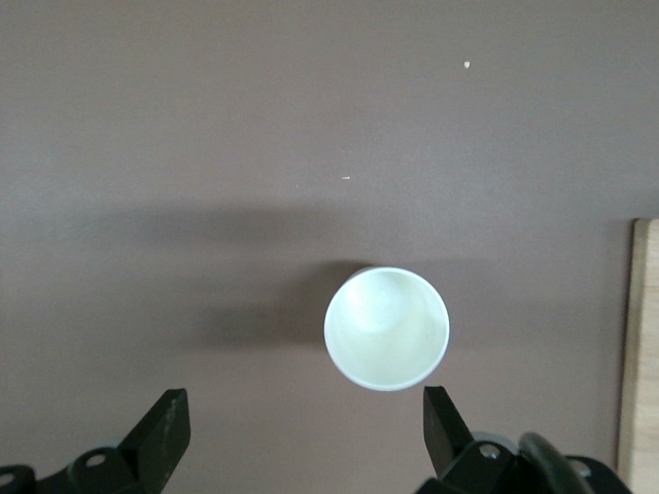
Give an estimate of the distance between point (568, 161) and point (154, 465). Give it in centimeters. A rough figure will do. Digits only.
33
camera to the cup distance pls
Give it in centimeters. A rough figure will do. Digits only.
32
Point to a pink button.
Not found.
